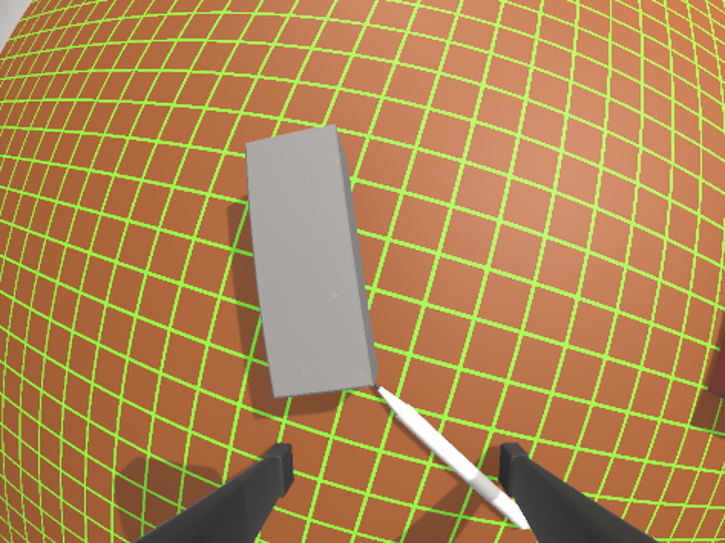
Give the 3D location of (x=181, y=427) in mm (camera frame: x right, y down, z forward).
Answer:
(-87, 72, 165)

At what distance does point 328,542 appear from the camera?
153 mm

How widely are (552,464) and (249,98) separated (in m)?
0.23

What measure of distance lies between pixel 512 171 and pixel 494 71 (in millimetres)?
55

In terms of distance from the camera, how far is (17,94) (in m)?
0.21

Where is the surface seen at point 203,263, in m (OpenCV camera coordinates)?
(-0.073, -0.005, 0.173)

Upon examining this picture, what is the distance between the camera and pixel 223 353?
167mm

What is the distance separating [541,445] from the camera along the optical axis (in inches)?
5.91

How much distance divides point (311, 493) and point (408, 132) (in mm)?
167

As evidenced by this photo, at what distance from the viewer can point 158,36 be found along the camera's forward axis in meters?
0.19

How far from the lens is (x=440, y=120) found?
0.561ft

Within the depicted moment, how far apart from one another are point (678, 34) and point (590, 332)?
0.21m

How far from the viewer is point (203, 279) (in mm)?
172

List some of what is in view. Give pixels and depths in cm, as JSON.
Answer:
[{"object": "block", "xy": [308, 264], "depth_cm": 13.0}, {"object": "pen", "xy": [452, 457], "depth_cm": 14.6}]

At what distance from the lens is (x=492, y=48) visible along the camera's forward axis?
174 mm
